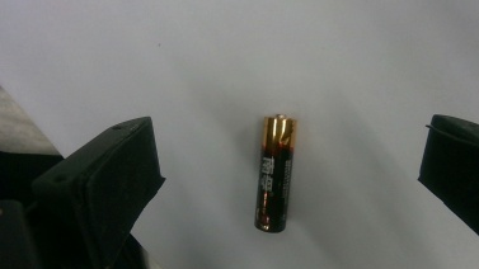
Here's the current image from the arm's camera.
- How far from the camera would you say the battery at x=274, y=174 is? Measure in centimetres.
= 11.6
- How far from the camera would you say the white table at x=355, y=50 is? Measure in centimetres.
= 12.3
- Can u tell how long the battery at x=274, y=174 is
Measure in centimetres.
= 5.0
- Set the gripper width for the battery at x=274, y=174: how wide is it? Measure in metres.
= 0.013
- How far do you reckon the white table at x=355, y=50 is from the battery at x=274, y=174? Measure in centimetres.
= 6.6
